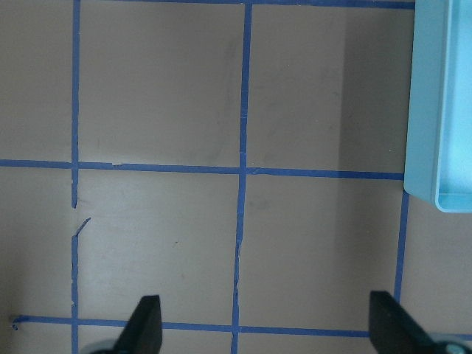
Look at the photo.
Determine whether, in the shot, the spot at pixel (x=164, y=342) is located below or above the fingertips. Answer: Below
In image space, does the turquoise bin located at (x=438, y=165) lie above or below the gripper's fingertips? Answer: Above
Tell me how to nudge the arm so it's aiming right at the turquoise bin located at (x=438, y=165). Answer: Right: 220 mm, then up: 50 mm
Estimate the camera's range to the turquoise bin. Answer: 395 mm
